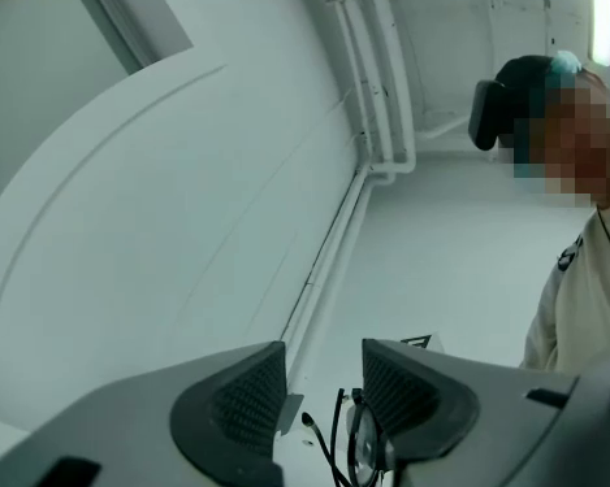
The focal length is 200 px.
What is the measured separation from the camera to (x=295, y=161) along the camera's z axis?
92.4cm

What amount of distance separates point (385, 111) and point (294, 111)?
784 millimetres

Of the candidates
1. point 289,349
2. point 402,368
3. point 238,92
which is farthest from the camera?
point 289,349

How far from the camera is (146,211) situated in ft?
1.42

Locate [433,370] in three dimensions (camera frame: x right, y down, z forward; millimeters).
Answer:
(41, 41, 49)

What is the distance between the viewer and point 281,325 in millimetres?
921

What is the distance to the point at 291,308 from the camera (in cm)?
98.3

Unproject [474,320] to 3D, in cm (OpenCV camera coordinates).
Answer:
(96.5, 44.4, 85.1)

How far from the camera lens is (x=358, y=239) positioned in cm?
144.5

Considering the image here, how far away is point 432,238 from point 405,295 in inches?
19.96

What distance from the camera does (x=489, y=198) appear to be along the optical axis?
1.28m

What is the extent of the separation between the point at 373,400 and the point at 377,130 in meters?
1.77

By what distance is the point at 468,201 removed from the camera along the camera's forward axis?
1.34m

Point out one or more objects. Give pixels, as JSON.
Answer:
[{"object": "glasses", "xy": [363, 447]}]

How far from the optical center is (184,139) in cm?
48.6

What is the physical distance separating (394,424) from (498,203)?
6.690 feet

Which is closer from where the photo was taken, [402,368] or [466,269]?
[402,368]

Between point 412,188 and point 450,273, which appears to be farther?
point 412,188
